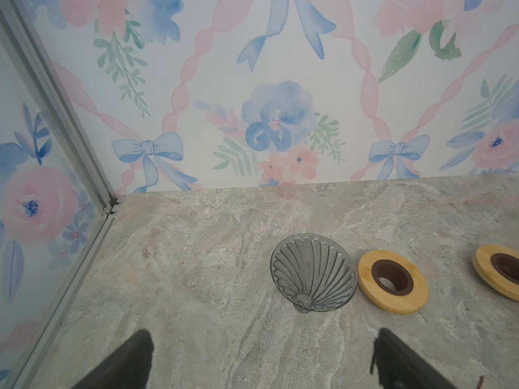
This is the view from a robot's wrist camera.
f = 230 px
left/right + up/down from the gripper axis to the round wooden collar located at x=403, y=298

0.205 m to the right, 0.169 m down

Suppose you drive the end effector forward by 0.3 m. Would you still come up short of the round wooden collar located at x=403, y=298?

no

